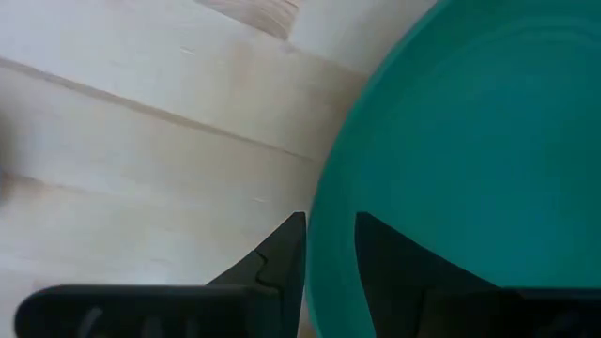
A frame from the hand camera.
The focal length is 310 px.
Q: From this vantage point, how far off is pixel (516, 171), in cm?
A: 15.1
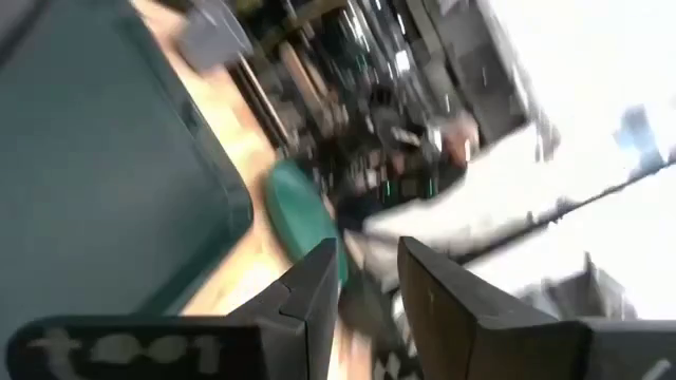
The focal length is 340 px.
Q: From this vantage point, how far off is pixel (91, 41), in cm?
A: 33.3
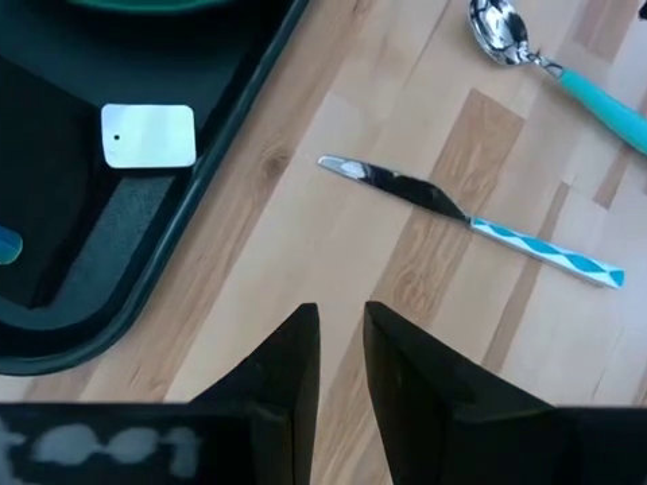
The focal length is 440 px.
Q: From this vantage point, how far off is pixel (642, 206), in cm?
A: 33.2
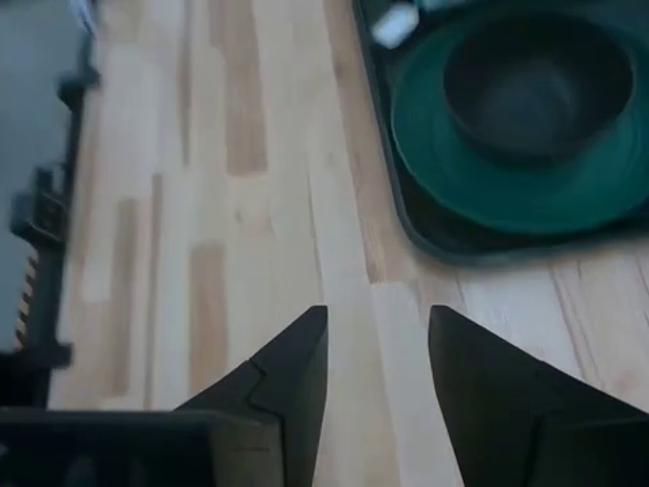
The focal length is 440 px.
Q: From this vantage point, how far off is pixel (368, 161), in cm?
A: 45.8
